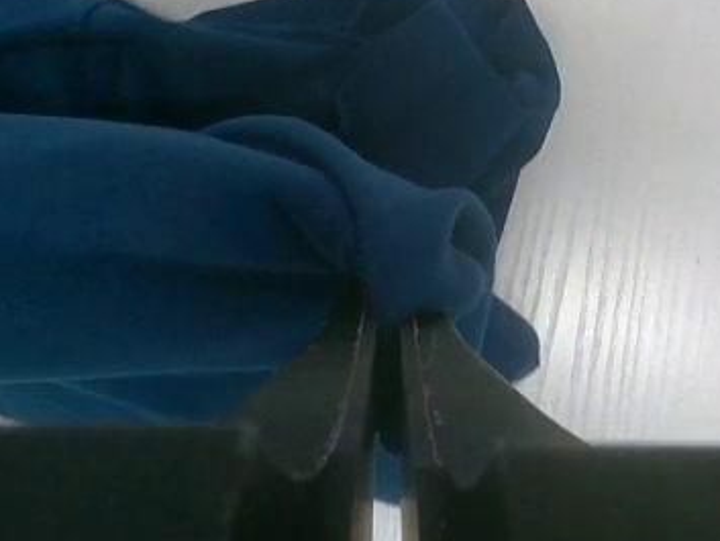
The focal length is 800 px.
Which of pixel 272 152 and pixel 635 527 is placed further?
pixel 272 152

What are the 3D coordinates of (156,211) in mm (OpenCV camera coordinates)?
(-40, -12, 156)

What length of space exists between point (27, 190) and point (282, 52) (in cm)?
13.6

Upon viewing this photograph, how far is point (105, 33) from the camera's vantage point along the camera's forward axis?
10.96 inches

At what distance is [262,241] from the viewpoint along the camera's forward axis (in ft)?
0.495

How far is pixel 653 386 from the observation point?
289 millimetres

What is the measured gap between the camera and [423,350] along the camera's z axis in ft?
0.348

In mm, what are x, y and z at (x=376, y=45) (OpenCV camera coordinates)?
(6, -79, 276)

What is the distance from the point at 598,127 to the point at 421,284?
18.6cm

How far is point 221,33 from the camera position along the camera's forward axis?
279 millimetres

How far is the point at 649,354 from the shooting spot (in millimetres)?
288

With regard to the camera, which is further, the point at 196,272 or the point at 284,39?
the point at 284,39

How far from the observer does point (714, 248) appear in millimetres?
283

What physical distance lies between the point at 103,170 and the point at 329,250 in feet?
0.169

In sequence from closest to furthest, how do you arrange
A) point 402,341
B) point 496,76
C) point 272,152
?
point 402,341 → point 272,152 → point 496,76

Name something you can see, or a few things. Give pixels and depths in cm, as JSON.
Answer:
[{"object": "navy cloth", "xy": [145, 229], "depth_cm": 15.8}]

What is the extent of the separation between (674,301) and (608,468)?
27.3cm

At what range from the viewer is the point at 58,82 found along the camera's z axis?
0.944 ft
